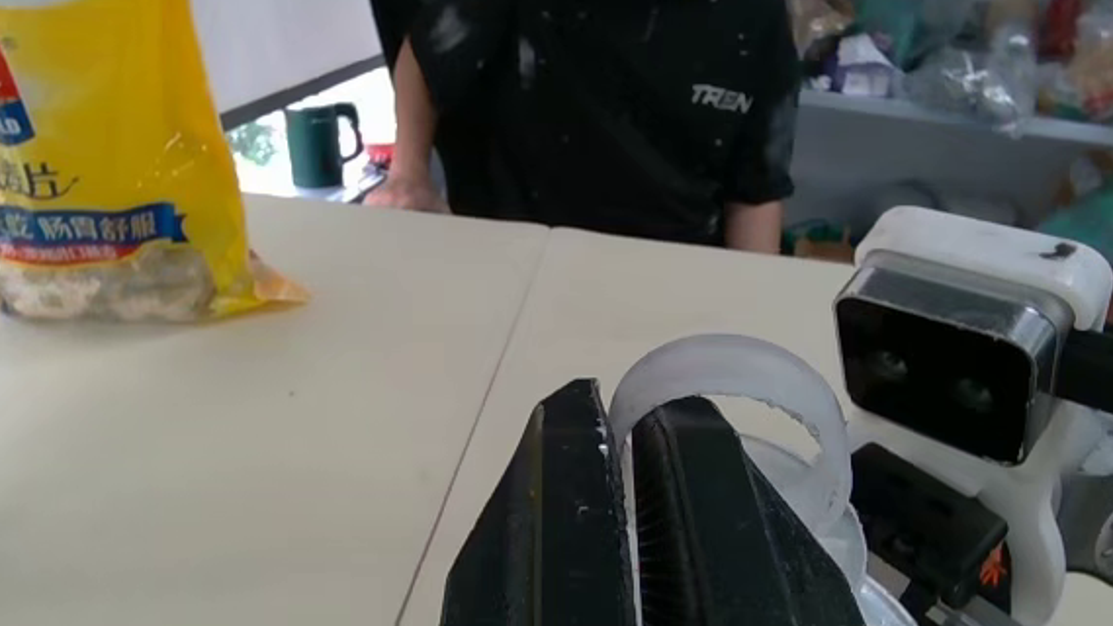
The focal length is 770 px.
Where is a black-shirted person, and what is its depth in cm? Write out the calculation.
Position in the image: (595, 57)
Endpoints: (413, 23), (798, 70)
Apparent size = sqrt((798 - 413)^2 + (70 - 23)^2) = 388 px
Actual size: about 50.1 cm
Distance = focal length * actual size / apparent size = 770 * 50.1 / 388 = 99.4 cm
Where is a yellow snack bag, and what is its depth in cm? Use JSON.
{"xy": [59, 108], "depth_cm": 41.8}
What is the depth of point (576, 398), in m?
0.085
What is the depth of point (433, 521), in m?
0.389
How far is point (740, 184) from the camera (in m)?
1.049
